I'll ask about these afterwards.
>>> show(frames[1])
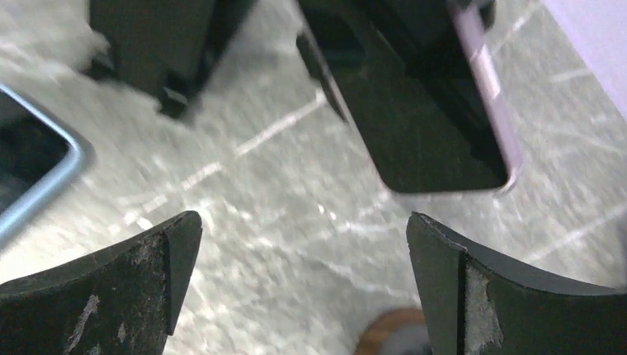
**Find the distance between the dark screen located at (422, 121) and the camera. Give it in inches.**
about 6.5 inches

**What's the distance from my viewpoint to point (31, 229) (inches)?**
about 8.6 inches

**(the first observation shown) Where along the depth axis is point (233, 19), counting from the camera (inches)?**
about 10.8 inches

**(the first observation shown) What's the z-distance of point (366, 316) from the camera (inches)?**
about 10.4 inches

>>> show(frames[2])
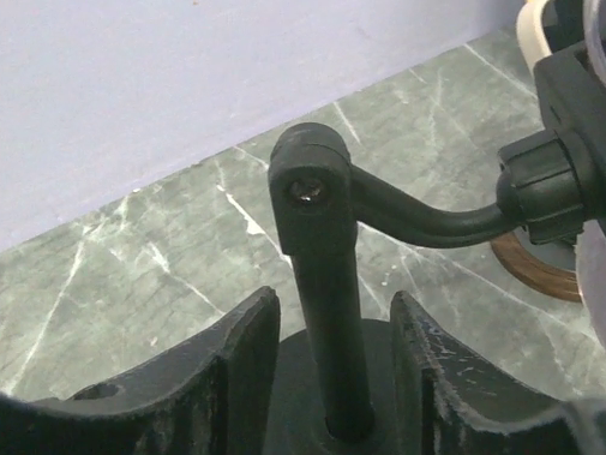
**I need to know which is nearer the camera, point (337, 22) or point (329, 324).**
point (329, 324)

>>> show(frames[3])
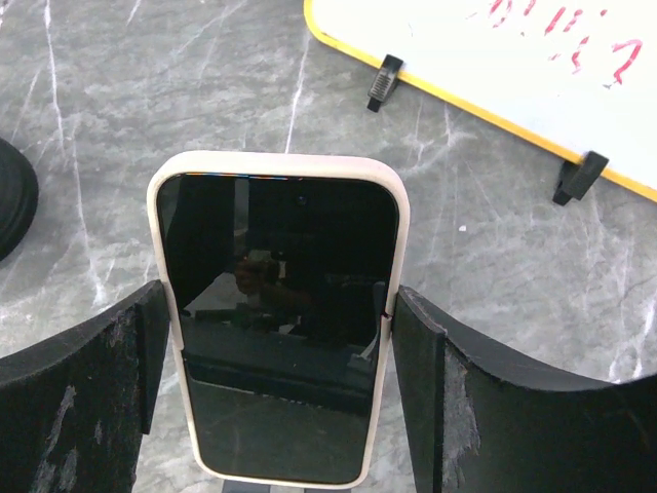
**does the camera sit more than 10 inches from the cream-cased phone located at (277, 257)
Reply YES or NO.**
NO

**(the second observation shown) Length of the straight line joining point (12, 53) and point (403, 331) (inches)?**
about 11.7 inches

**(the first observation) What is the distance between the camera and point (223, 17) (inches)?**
about 10.6 inches

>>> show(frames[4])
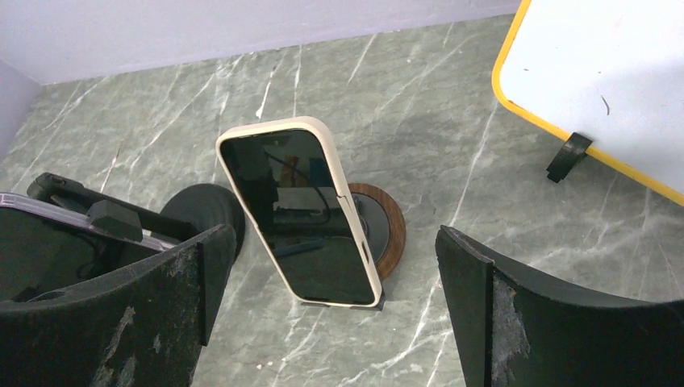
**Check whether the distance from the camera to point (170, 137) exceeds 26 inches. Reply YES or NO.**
NO

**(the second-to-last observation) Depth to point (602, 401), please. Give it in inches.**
about 1.8 inches

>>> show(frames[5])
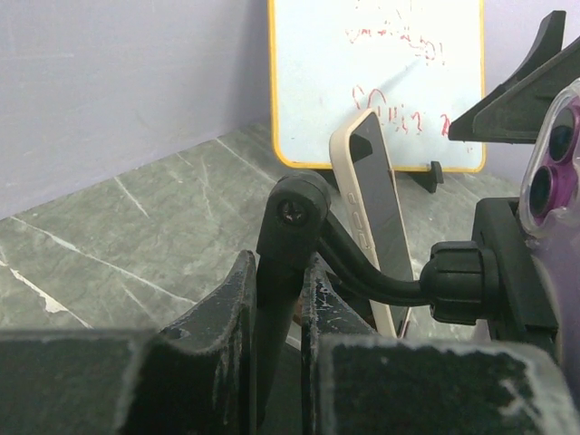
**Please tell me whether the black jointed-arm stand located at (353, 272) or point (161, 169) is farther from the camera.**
point (161, 169)

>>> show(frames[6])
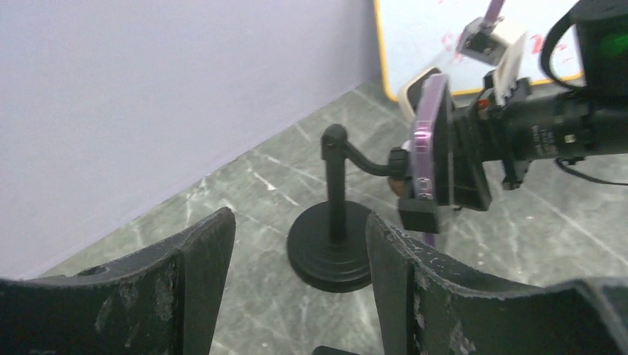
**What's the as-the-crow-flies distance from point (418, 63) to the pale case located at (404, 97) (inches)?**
about 9.4 inches

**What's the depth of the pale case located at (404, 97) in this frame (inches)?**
about 12.6 inches

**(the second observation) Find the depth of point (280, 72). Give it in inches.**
about 15.7 inches

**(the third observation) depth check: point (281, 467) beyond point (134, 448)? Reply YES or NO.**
YES

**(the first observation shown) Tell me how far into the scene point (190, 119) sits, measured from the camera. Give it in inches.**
about 10.2 inches

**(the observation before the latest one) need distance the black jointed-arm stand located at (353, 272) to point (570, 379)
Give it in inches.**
about 3.7 inches

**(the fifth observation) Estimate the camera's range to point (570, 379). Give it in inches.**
about 1.3 inches

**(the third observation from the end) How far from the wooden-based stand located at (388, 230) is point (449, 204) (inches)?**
about 2.1 inches

